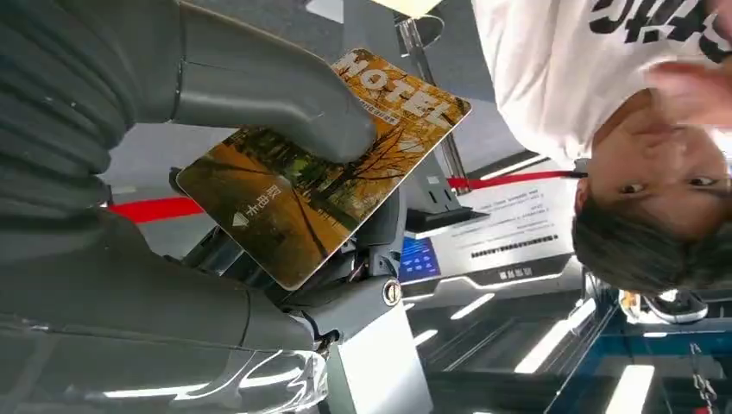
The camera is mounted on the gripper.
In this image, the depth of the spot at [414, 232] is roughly 111.2 centimeters.
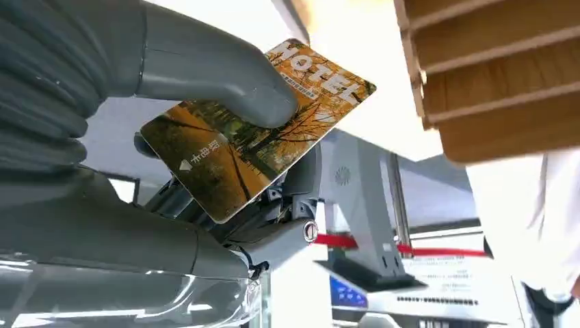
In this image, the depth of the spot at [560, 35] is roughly 11.4 centimeters.
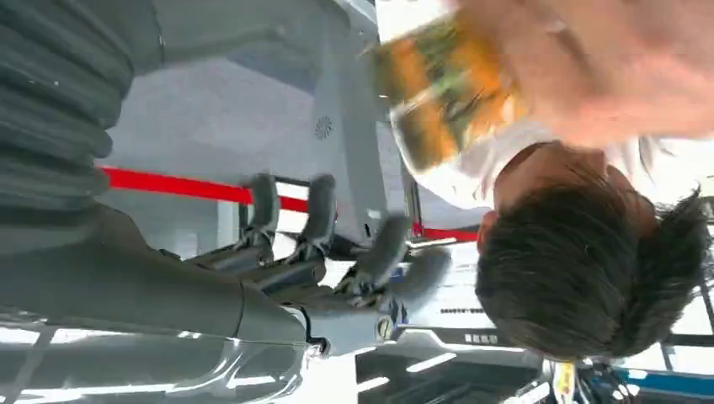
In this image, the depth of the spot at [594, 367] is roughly 154.3 centimeters.
